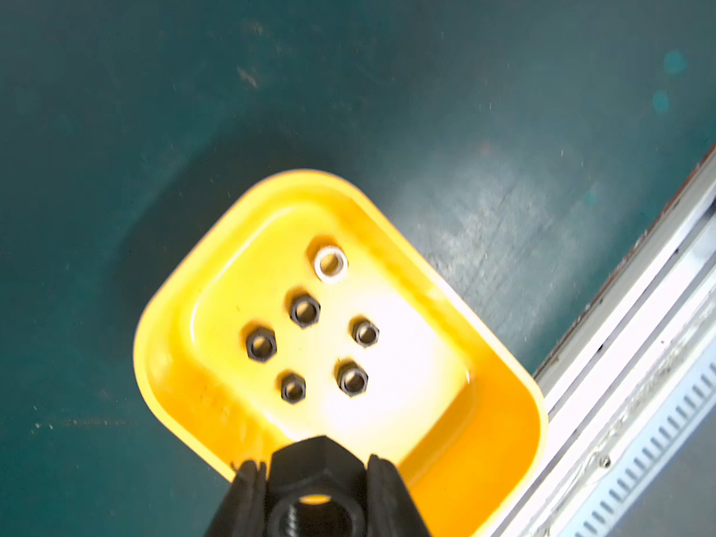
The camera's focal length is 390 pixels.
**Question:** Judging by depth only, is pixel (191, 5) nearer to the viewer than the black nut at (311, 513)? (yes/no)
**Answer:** no

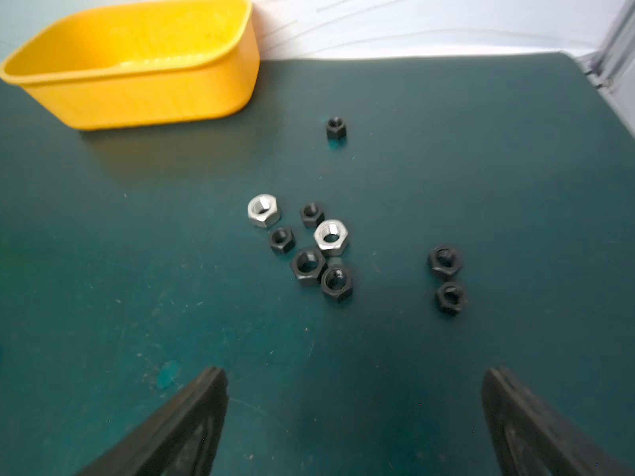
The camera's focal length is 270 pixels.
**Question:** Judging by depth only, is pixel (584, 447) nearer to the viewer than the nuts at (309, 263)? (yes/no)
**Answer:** yes

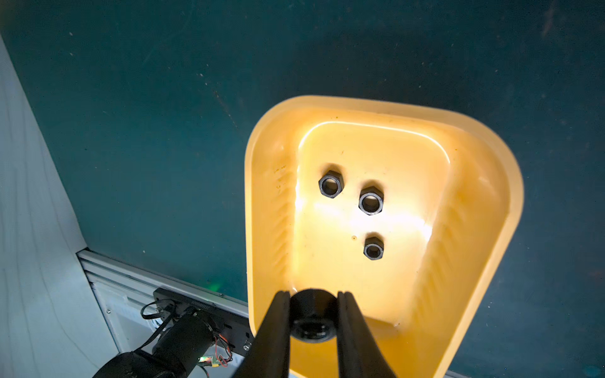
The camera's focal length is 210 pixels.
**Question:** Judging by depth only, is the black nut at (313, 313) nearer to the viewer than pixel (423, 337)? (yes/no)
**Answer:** yes

